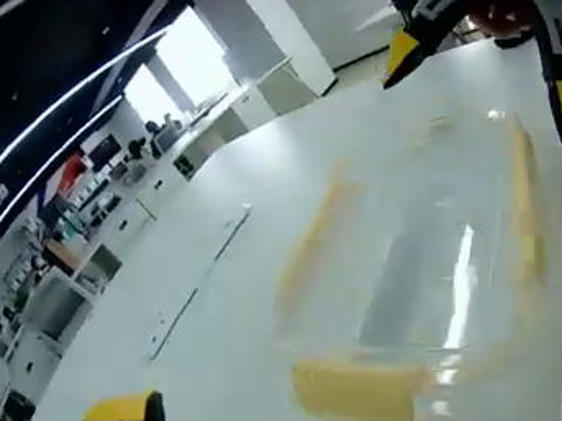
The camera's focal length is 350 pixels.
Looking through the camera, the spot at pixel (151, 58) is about 5.11 m away.
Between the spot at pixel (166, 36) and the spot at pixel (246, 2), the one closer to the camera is the spot at pixel (246, 2).
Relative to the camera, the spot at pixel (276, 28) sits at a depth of 3.87 m.
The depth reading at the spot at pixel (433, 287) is 0.23 m.
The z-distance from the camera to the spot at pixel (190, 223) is 0.76 m.
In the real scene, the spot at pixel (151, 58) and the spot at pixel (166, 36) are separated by 0.46 m, point to point.
